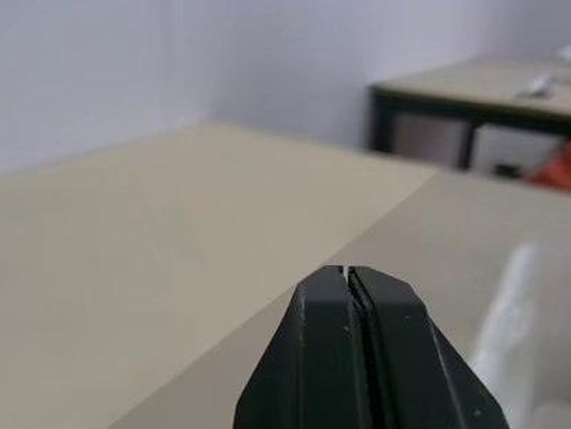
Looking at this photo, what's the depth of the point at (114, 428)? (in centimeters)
25.2 cm, roughly.
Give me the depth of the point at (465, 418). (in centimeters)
Roughly 6.0 cm.
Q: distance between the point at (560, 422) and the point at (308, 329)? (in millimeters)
It comes to 222 mm.
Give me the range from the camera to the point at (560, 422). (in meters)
Roughly 0.239 m.
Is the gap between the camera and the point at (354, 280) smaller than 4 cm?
no
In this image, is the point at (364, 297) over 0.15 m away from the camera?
no
